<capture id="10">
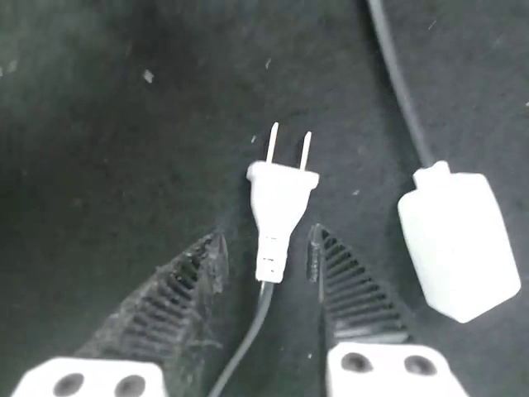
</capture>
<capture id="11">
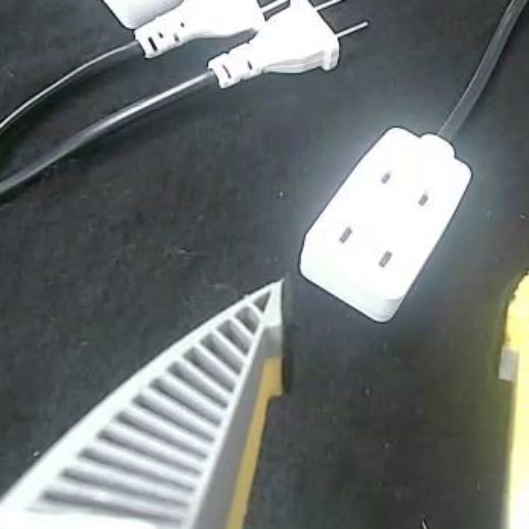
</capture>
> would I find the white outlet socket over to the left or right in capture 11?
right
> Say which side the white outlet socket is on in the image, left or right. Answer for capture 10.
right
